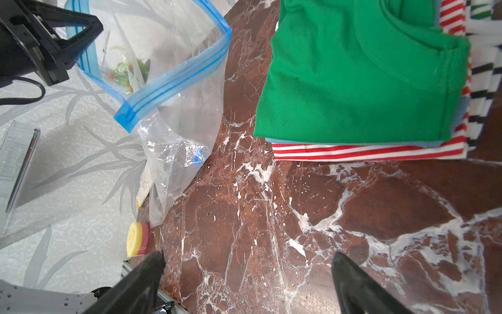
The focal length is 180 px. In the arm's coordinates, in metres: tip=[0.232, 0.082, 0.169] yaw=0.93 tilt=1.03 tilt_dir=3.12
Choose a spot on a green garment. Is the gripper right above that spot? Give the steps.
Green garment: at (366, 77)
Spot straight below the gripper: (342, 237)
Gap right in the picture ≈ 0.059 m
Gap up in the picture ≈ 0.138 m
Picture right, in the arm's axes = (cos(yaw), sin(yaw)) = (cos(0.93), sin(0.93)) = (0.598, 0.802)
Picture up, in the arm's axes = (-sin(yaw), cos(yaw)) = (-0.802, 0.598)
Move = gap right * picture right + gap up * picture up = 0.059 * (0.598, 0.802) + 0.138 * (-0.802, 0.598) = (-0.075, 0.130) m
Goal = tip + move = (0.232, 0.082) + (-0.075, 0.130) = (0.157, 0.212) m
Length of the move = sqrt((-0.075)^2 + 0.130^2) = 0.150 m
Lined up (within 0.02 m)? 0.150 >= 0.02, so no
